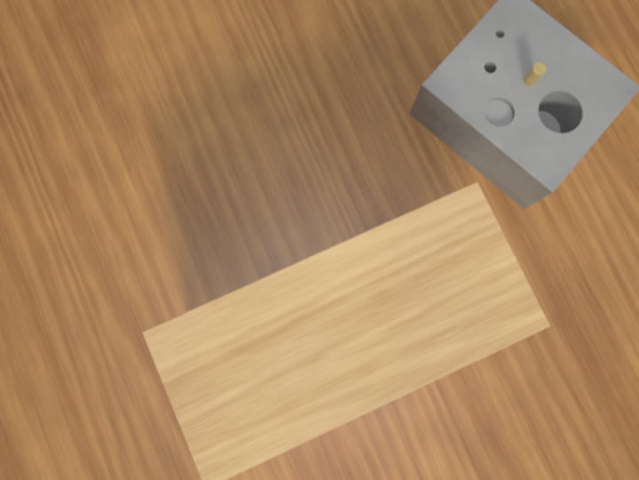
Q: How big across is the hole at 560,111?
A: Roughly 1.0 inches
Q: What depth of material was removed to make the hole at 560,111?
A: Roughly 1.3 inches
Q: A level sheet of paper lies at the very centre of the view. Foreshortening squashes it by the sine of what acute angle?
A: Roughly 81 degrees
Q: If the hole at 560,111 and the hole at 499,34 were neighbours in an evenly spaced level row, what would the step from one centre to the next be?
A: Roughly 2.3 inches
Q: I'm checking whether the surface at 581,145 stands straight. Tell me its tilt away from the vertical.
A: Roughly 90 degrees
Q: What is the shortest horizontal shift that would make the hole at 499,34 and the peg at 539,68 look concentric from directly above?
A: Roughly 1.3 inches
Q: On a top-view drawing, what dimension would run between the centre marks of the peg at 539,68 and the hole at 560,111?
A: Roughly 1.0 inches
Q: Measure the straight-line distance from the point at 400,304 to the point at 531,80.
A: Roughly 6.5 inches
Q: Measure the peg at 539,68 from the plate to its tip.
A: Roughly 0.6 inches
